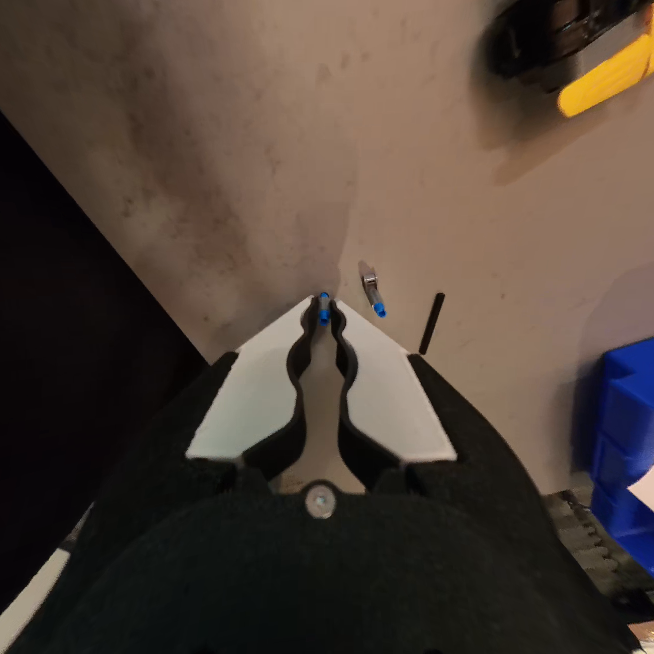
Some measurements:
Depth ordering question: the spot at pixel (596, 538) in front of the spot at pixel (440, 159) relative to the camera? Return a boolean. False
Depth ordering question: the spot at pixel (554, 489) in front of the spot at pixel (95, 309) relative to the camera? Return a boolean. False
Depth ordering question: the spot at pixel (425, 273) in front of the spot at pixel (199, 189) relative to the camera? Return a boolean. False
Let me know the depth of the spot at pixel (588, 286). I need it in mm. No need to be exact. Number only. 175
